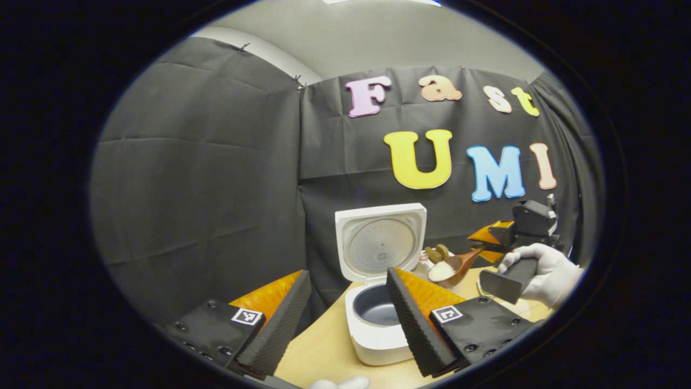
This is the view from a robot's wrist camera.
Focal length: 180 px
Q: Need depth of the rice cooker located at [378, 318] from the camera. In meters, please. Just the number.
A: 0.38
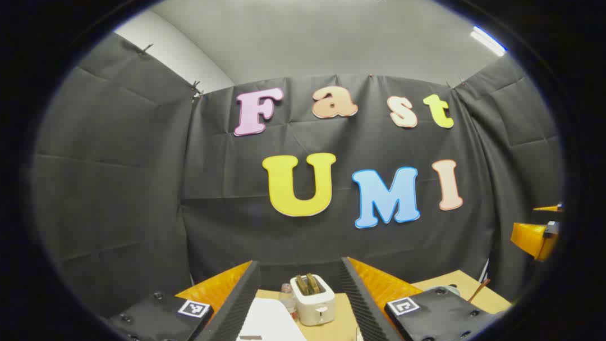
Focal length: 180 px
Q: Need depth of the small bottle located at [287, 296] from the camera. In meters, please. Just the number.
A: 0.48
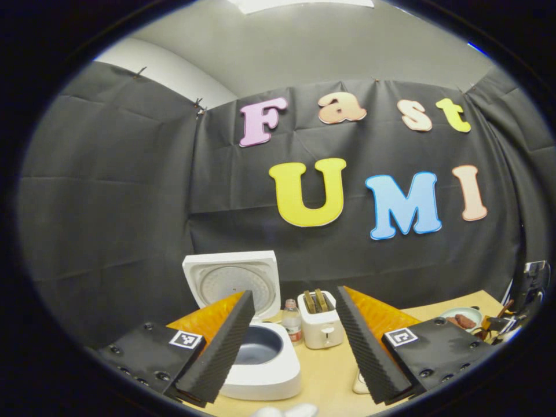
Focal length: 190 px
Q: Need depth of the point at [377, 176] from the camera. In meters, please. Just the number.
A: 0.72
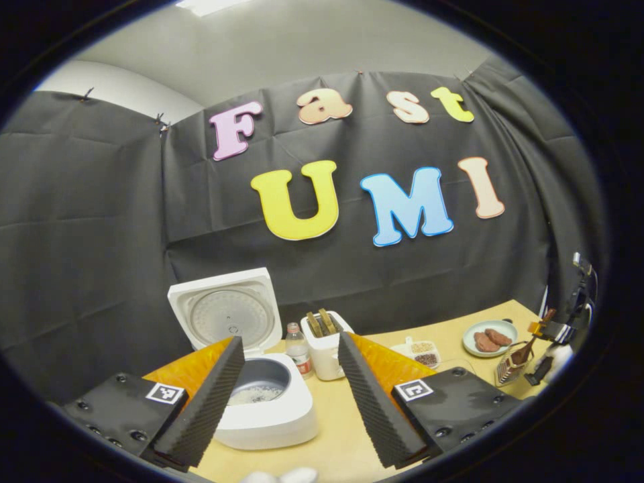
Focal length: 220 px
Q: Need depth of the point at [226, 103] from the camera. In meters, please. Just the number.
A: 0.89
